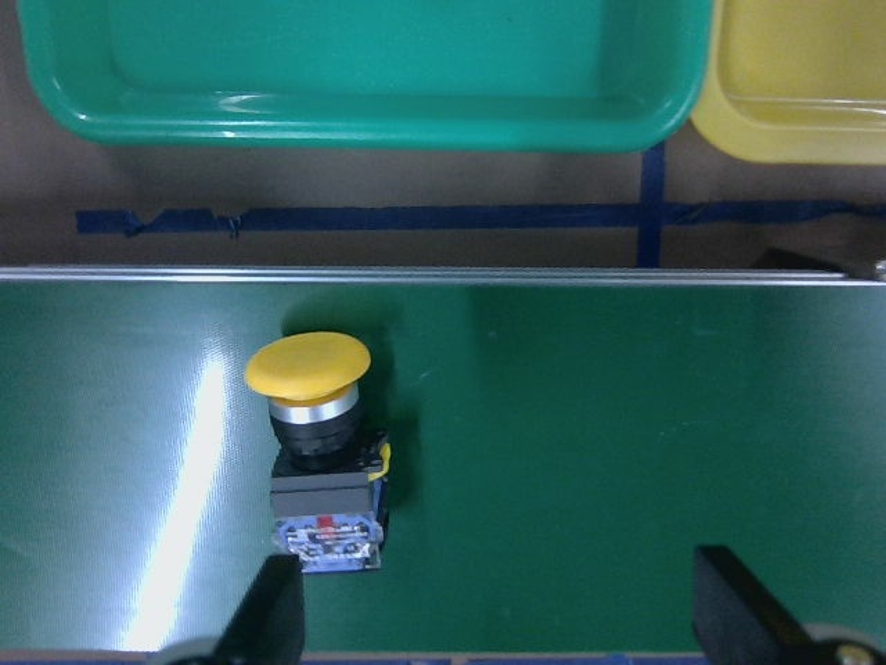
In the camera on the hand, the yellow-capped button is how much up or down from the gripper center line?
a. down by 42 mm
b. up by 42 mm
b
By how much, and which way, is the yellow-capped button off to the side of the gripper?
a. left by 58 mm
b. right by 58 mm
a
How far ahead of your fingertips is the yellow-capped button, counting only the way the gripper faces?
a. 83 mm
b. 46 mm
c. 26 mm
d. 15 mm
b
